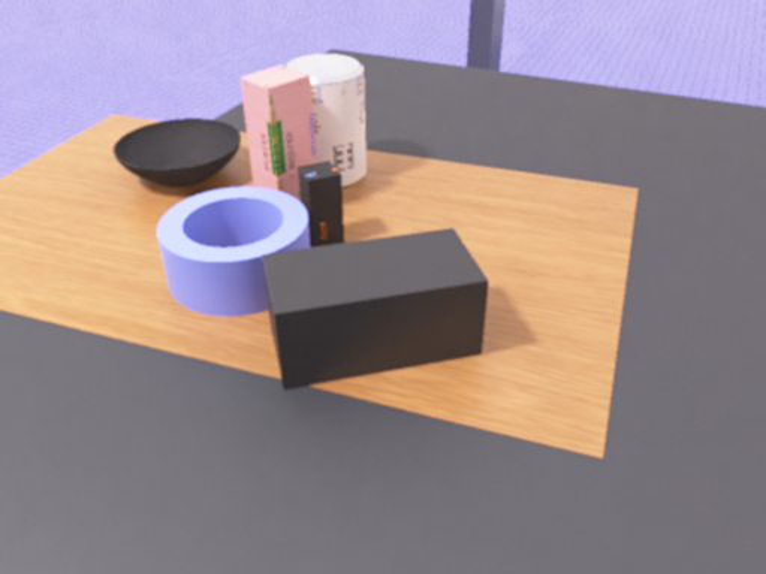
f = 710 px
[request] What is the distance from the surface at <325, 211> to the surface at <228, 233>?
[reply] 8.3cm
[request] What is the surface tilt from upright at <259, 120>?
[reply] 0°
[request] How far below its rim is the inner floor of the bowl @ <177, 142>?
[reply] 3.2cm
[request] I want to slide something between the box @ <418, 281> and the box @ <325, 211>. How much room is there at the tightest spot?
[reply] 9.2cm
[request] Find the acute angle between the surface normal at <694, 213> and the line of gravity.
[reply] 0°
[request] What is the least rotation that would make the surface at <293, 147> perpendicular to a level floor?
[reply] 0°
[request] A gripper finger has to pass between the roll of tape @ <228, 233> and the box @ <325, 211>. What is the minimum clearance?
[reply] 0.8cm
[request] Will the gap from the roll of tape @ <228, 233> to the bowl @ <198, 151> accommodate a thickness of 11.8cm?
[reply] no
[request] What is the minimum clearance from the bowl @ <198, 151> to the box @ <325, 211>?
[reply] 11.8cm
